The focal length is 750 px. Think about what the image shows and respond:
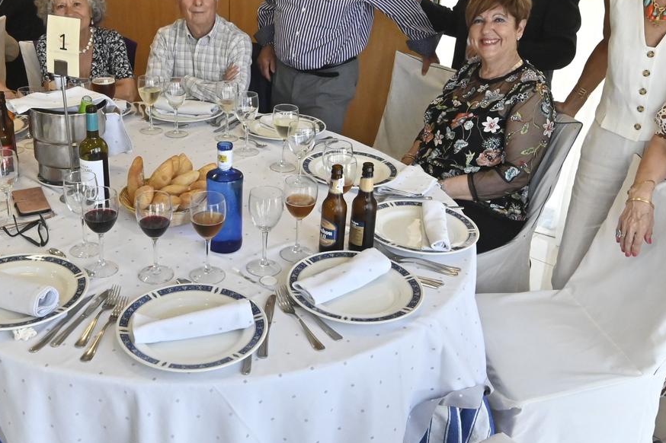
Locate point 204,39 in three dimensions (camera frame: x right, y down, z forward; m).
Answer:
(-0.60, -0.84, 3.38)

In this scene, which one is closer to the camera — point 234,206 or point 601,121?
point 234,206

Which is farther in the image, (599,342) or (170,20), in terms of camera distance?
(170,20)

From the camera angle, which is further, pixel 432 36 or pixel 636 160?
pixel 432 36

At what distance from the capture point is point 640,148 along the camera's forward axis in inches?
106

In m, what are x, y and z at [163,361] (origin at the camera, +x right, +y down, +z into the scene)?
(-0.33, 0.27, 1.43)

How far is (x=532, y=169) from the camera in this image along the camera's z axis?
103 inches

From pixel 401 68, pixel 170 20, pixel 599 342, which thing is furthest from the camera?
pixel 170 20

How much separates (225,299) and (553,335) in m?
1.11

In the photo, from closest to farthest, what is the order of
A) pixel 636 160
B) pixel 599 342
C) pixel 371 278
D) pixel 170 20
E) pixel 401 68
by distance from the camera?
pixel 371 278
pixel 599 342
pixel 636 160
pixel 401 68
pixel 170 20

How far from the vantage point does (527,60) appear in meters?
3.14

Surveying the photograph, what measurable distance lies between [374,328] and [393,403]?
0.16m

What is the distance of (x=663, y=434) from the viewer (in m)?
2.75

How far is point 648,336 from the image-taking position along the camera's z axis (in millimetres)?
2152

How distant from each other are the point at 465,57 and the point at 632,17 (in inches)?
26.6

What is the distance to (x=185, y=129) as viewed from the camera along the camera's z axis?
9.12 ft

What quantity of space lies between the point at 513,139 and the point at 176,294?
1.39 meters

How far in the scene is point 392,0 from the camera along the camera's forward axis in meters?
3.50

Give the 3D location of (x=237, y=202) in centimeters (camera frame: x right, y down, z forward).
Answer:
(-25, -5, 187)

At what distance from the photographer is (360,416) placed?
160 cm

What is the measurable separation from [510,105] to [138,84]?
7.02ft

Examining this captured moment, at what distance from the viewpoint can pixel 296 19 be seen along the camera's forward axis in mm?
3520

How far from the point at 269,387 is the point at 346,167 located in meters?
1.01
